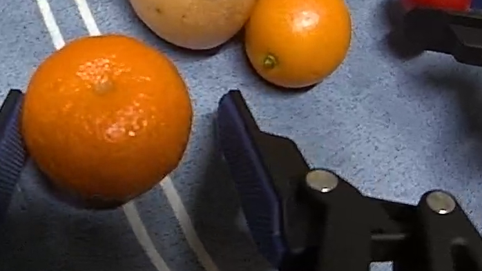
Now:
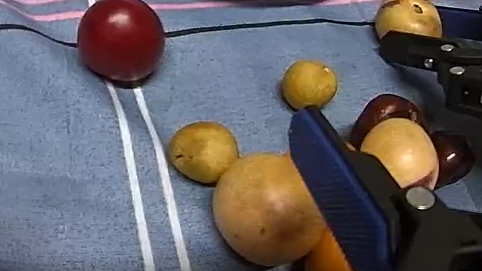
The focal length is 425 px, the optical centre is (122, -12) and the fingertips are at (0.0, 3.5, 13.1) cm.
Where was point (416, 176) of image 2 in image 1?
out of view
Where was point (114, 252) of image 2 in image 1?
[29, 63]
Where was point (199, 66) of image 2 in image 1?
out of view
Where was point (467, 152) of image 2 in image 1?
out of view
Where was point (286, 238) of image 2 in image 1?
out of view
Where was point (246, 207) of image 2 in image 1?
out of view
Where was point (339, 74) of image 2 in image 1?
out of view
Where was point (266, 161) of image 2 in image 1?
out of view
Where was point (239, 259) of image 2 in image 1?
[170, 47]
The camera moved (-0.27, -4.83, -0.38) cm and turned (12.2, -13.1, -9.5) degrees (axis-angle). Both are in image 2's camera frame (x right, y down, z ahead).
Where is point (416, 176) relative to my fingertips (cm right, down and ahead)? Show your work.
In image 1: out of view, so can't triangulate
Depth ≈ 11.1 cm
Right of the camera ≈ 10.2 cm
Down from the camera ≈ 6.6 cm
Offset = (right, down, depth) - fingertips = (10.2, 6.6, 11.1) - (0.0, 3.5, 13.1) = (10.2, 3.1, -2.0) cm
Between the fingers? no
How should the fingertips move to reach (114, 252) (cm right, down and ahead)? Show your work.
In image 1: (29, 63)
Lens distortion: too large to triangulate
Depth ≈ 13.8 cm
Right of the camera ≈ -0.3 cm
Down from the camera ≈ 9.9 cm
Offset = (right, down, depth) - fingertips = (-0.3, 9.9, 13.8) - (0.0, 3.5, 13.1) = (-0.3, 6.4, 0.7) cm
Between the fingers? no
